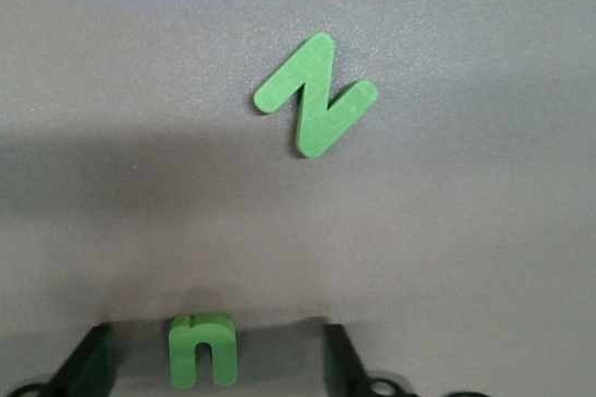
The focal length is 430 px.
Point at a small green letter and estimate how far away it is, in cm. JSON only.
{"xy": [211, 329], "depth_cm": 14.4}
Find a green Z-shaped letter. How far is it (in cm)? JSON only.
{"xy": [323, 123], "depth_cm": 13.5}
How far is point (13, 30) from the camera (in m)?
0.132
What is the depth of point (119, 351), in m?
0.151
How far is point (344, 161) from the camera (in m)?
0.145
